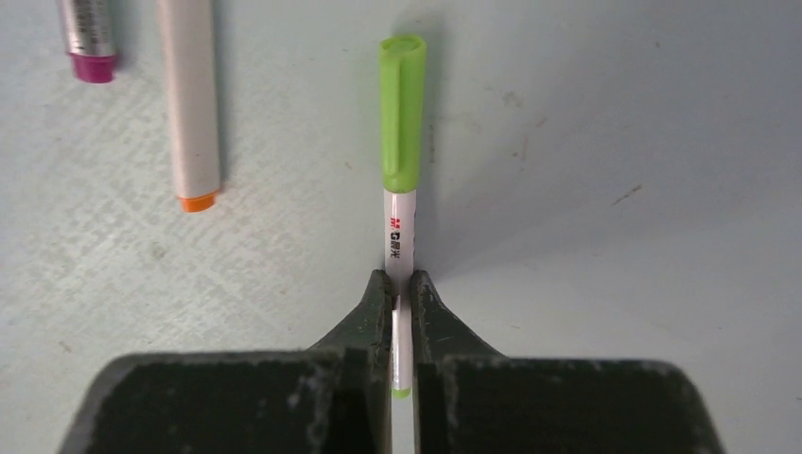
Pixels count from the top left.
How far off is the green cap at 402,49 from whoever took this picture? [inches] 4.0 in
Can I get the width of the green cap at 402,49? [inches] 0.4 in
